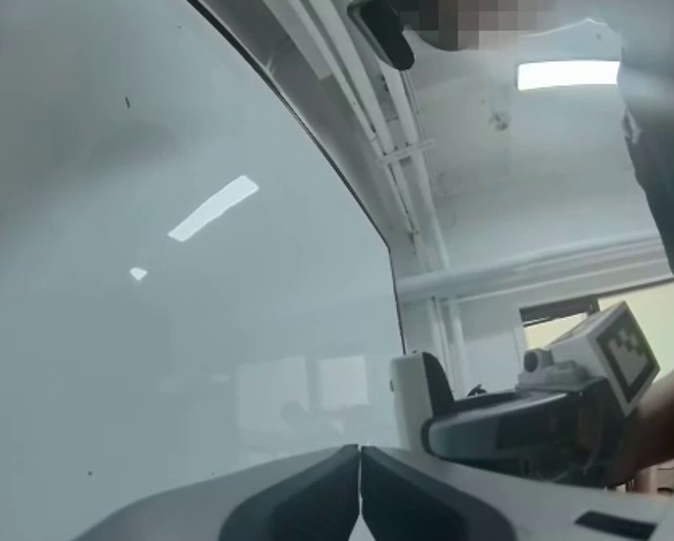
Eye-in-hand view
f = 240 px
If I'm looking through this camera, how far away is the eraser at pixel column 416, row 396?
about 13.5 centimeters

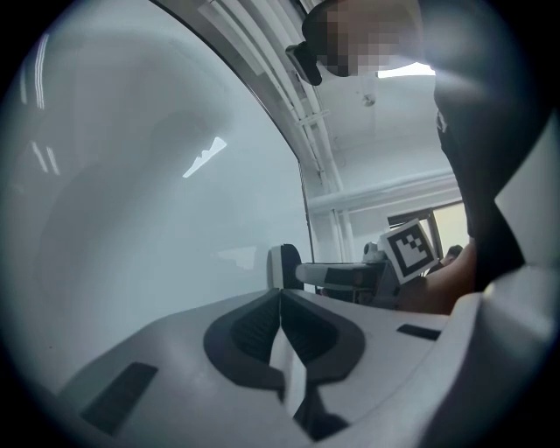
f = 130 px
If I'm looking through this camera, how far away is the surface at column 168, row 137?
about 10.5 centimeters

